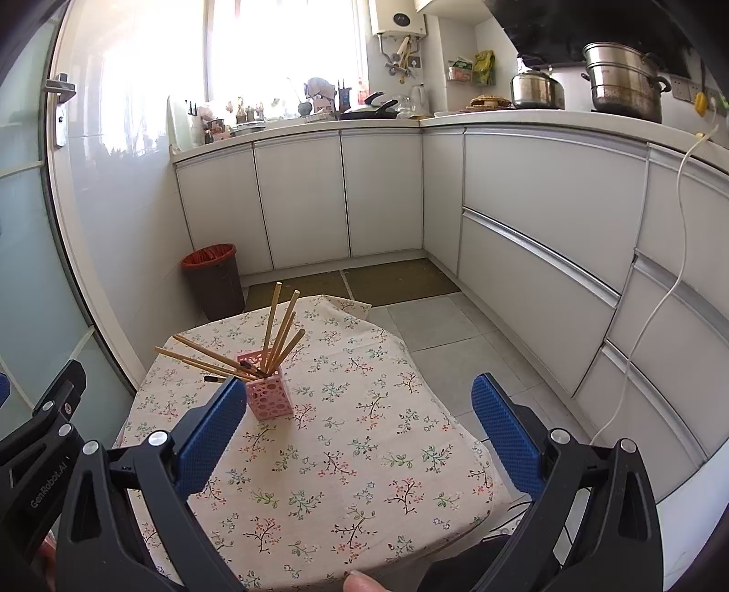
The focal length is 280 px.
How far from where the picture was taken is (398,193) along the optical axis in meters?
1.327

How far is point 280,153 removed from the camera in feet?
3.650

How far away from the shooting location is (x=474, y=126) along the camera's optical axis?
2.598ft

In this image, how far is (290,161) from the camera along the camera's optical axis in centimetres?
114.4

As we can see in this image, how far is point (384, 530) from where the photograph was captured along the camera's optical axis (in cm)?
27.3

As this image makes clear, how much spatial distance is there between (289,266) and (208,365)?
43.99 inches

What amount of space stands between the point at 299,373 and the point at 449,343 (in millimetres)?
616

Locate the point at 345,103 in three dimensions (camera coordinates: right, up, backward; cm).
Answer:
(-9.8, 125.4, -146.3)

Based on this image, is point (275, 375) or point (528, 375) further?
point (528, 375)

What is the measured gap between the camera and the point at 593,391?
0.498m

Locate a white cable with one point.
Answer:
(656, 309)

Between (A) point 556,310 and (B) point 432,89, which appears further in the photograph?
(B) point 432,89

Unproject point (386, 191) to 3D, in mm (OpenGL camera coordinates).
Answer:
(126, 543, -1309)

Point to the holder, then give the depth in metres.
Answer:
(269, 394), 0.417 metres

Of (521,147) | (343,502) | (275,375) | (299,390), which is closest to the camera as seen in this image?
(343,502)

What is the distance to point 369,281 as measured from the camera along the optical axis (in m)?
1.397

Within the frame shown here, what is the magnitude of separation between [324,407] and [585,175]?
0.740 m

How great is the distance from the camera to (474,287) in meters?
1.068

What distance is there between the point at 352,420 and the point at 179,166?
1.312 m
